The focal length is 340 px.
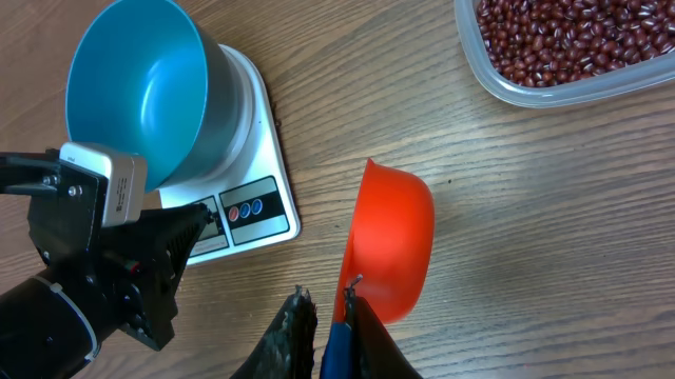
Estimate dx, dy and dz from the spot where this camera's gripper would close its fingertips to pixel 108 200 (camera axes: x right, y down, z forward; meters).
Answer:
(-0.120, -0.028, 0.085)

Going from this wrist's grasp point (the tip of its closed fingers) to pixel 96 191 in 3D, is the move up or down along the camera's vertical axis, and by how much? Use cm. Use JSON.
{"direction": "up", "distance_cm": 3.3}

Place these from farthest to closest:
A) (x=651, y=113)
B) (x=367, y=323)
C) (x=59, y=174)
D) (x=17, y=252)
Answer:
(x=17, y=252)
(x=651, y=113)
(x=59, y=174)
(x=367, y=323)

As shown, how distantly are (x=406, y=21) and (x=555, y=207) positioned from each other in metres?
0.197

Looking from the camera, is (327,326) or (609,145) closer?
(609,145)

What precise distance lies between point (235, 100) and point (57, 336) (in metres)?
0.204

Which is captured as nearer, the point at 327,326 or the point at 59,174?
the point at 59,174

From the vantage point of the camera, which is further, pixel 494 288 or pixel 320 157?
pixel 320 157

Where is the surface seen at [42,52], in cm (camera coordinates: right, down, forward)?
(-42.8, -20.0, 49.9)

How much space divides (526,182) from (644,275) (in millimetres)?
97

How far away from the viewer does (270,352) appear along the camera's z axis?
6.2cm

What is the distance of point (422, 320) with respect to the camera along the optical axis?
290mm

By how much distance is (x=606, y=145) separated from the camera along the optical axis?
0.801ft

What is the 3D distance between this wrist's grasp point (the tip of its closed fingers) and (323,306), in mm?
242

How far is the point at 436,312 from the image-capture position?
285 millimetres

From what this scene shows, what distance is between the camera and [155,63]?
339 mm

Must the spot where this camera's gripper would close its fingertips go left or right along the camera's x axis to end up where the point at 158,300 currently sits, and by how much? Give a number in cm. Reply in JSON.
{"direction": "left", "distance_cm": 10.7}

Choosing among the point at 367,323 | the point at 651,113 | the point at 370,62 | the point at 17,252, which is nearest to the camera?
the point at 367,323

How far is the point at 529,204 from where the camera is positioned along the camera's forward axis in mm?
261

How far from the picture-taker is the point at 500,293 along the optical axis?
0.267 meters

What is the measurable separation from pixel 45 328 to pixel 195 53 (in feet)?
0.832

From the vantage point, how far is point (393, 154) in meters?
0.302

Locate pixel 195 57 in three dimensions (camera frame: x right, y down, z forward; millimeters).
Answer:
(-134, -126, 329)

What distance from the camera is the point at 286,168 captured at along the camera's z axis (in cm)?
34.1

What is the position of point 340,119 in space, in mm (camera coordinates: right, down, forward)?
(5, -64, 321)

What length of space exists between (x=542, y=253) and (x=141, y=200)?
0.280m

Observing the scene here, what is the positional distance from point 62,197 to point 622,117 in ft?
1.178
